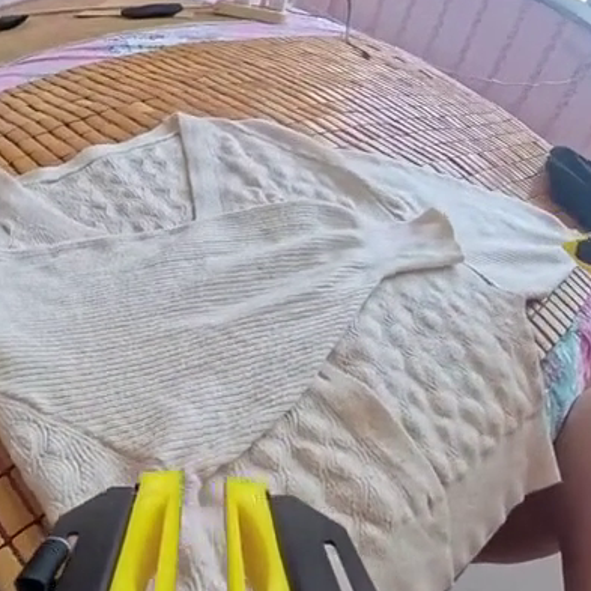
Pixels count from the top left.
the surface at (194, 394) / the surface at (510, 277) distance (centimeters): 43.6
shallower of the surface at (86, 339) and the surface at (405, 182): surface at (86, 339)
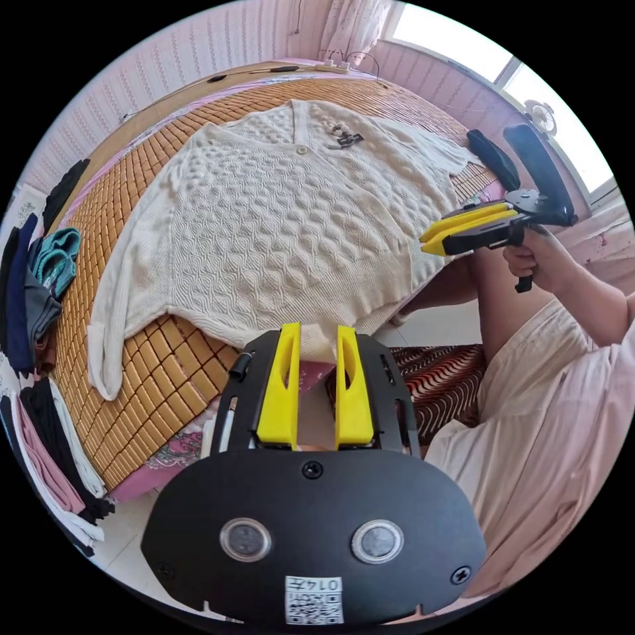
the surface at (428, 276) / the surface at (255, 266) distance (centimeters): 27.6
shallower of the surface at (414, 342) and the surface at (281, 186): surface at (281, 186)
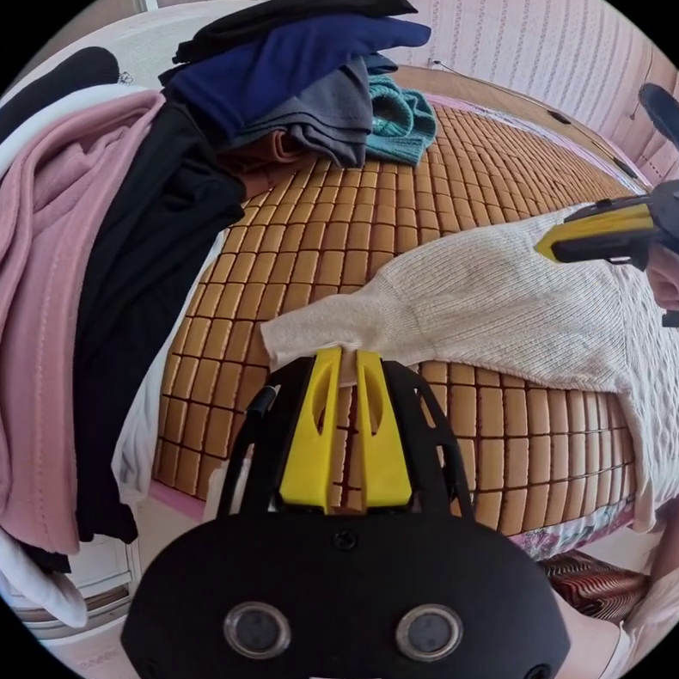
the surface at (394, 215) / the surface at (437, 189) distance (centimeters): 10.3
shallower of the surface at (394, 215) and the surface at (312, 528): surface at (312, 528)
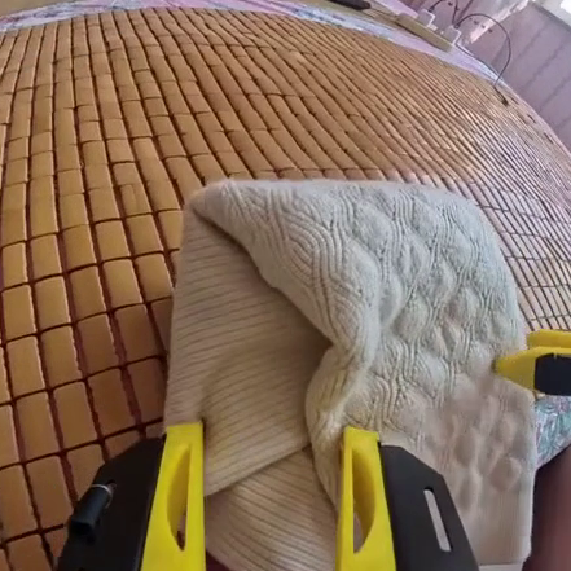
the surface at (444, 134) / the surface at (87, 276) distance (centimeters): 62.0
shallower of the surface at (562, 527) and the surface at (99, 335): surface at (99, 335)
